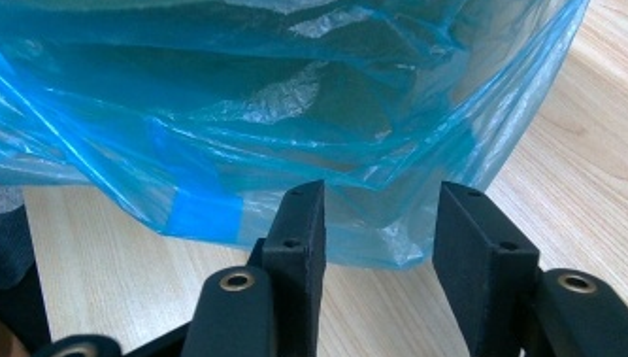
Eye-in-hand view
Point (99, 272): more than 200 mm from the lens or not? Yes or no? Yes
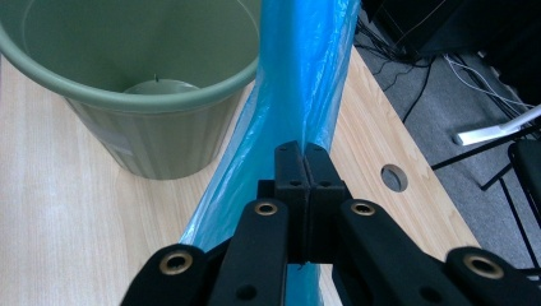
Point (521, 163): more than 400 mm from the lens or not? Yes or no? Yes
